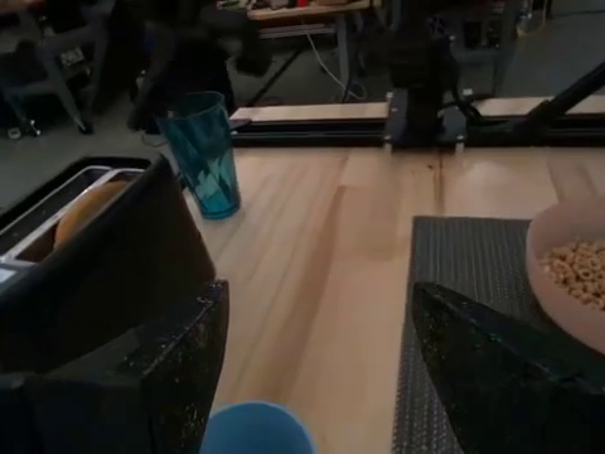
- point 246,121 camera range (millimetres): 844
- point 224,312 camera range (millimetres): 103
- point 536,68 camera range (millimetres): 2984
- point 39,252 camera range (millimetres): 319
- point 158,23 camera range (millimetres): 305
